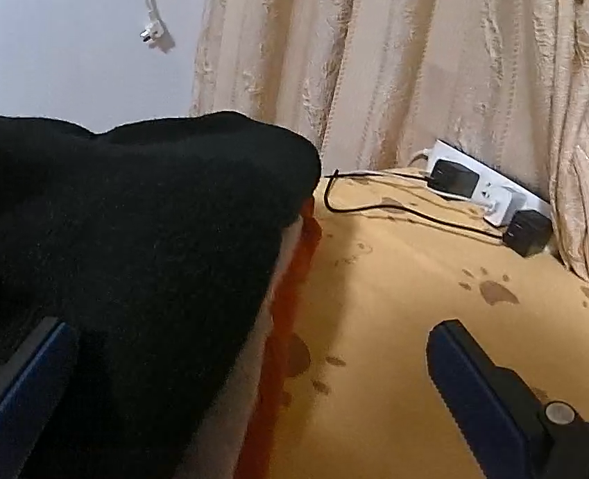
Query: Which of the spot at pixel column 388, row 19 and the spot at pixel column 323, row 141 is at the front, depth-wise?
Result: In this photo, of the spot at pixel column 388, row 19 and the spot at pixel column 323, row 141, the one closer to the camera is the spot at pixel column 388, row 19.
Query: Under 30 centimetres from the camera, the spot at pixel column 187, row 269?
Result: Yes
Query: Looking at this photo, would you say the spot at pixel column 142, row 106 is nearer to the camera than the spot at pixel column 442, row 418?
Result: No
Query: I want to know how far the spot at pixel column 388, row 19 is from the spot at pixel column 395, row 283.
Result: The estimated distance from the spot at pixel column 395, row 283 to the spot at pixel column 388, row 19 is 38.6 centimetres.
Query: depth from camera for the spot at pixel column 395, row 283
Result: The image puts the spot at pixel column 395, row 283 at a depth of 36.4 centimetres.
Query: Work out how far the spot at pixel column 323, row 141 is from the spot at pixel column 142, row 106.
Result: The spot at pixel column 323, row 141 and the spot at pixel column 142, row 106 are 50.1 centimetres apart.
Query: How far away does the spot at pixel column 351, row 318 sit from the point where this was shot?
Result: The estimated depth of the spot at pixel column 351, row 318 from the camera is 31.7 centimetres.
